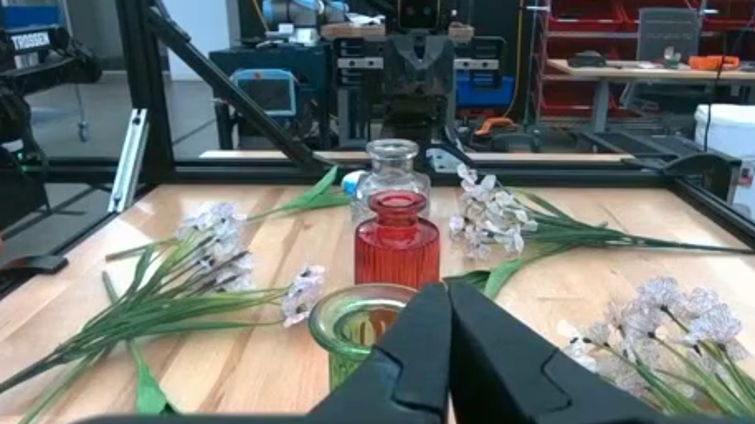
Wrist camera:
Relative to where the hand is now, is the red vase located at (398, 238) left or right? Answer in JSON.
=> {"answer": "left"}
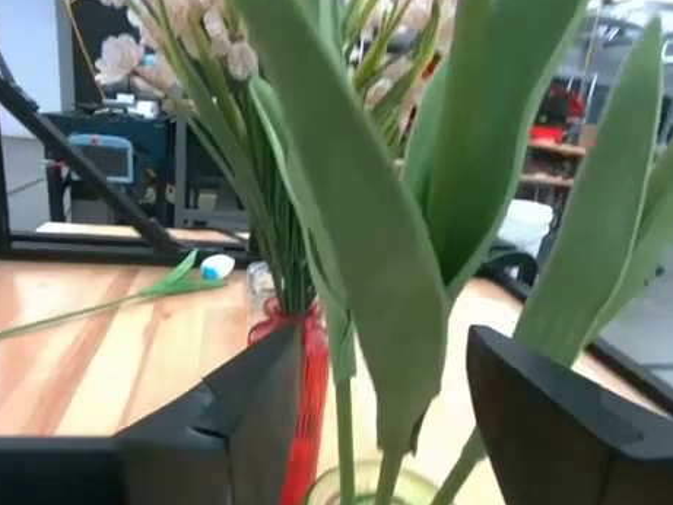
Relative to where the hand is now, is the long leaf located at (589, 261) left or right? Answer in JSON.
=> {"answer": "right"}
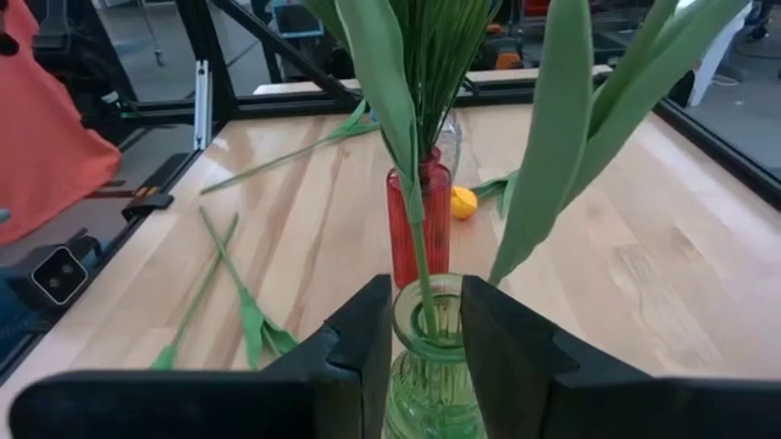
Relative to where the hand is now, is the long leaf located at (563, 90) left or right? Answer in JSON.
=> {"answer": "right"}
